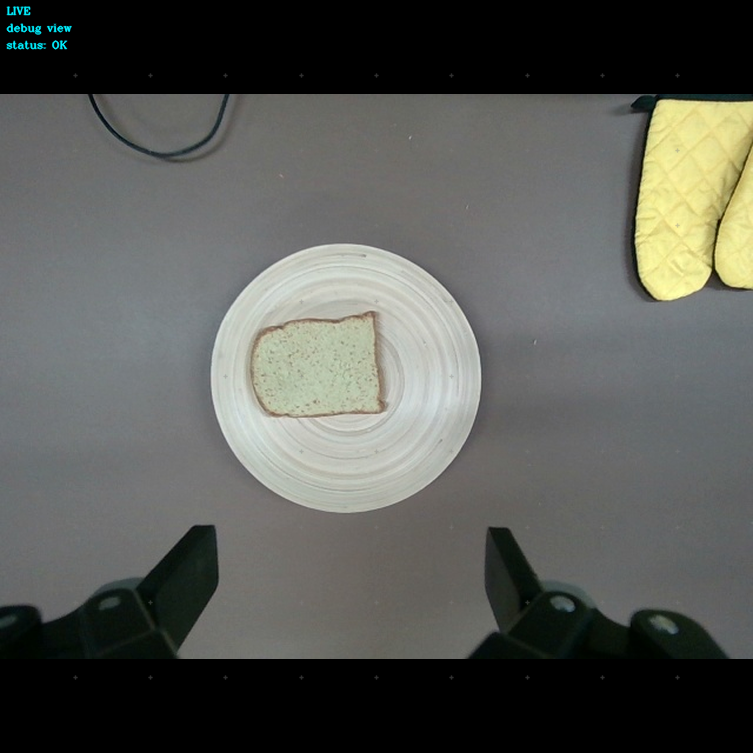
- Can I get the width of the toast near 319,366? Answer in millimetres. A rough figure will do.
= 142
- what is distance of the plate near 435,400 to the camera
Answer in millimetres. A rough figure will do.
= 532
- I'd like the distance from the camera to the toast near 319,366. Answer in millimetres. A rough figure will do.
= 512
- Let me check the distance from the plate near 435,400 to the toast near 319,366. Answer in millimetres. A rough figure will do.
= 140
